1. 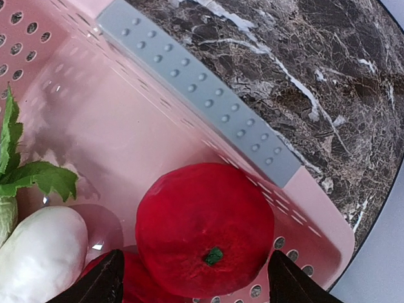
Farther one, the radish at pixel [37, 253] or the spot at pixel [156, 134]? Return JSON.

{"answer": "spot at pixel [156, 134]"}

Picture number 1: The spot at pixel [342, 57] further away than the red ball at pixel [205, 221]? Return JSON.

{"answer": true}

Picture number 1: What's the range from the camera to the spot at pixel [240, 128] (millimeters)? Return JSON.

{"answer_mm": 63}

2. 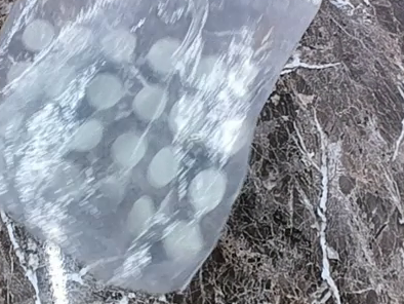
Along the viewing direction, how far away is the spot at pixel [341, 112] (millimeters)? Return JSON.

{"answer_mm": 307}

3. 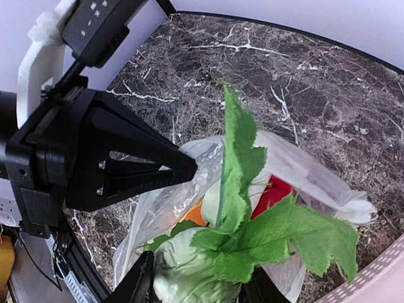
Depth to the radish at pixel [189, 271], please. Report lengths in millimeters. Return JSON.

{"answer_mm": 72}

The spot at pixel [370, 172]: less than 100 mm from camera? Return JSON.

{"answer": false}

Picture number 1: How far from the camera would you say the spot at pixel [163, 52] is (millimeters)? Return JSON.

{"answer_mm": 56}

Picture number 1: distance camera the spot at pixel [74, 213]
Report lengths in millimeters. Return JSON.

{"answer_mm": 114}

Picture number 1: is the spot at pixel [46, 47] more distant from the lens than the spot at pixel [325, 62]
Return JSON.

{"answer": false}

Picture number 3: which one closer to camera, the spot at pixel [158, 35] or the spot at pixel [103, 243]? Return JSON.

{"answer": "spot at pixel [103, 243]"}

